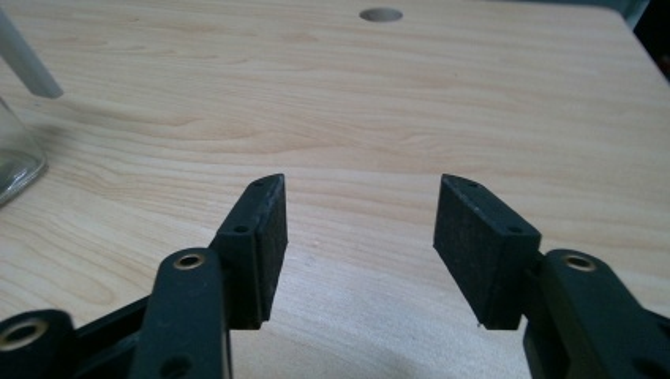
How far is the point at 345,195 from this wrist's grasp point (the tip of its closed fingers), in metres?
0.076

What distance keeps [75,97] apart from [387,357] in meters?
0.308

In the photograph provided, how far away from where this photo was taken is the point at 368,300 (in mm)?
143

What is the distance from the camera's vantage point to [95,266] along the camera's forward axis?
0.523ft

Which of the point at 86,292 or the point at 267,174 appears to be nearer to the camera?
the point at 86,292

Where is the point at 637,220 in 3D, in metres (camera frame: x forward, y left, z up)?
(0.172, -0.153, -0.016)

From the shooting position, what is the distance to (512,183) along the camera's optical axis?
0.192 meters

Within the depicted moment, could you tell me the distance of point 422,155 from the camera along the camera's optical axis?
0.211 meters

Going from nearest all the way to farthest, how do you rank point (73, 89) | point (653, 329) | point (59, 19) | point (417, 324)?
point (653, 329) → point (417, 324) → point (73, 89) → point (59, 19)

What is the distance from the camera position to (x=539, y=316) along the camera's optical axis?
68 millimetres

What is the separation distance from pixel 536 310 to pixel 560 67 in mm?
302

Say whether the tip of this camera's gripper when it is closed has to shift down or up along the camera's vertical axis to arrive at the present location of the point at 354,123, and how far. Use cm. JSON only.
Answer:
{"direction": "up", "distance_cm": 5.2}

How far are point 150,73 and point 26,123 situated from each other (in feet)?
0.323

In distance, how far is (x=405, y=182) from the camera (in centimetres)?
19.4

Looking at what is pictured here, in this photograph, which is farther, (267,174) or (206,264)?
(267,174)

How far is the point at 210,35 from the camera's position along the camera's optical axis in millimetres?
361

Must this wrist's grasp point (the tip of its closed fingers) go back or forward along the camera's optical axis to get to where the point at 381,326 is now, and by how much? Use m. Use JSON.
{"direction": "forward", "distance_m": 0.023}

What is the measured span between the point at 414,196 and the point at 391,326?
0.244 feet

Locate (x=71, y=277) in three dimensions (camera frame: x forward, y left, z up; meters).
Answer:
(0.156, 0.120, -0.040)

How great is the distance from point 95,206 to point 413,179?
177mm

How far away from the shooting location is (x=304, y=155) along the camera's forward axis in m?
0.213

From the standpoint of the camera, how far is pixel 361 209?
181mm

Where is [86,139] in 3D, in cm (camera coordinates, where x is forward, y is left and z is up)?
(23.4, 17.0, 3.4)

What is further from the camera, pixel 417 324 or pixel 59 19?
pixel 59 19

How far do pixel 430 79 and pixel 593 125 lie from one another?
0.119m

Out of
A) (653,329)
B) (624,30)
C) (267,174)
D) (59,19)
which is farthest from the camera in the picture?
(59,19)

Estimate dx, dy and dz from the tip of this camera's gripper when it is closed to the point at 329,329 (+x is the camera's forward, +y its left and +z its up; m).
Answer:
(0.023, 0.011, -0.049)
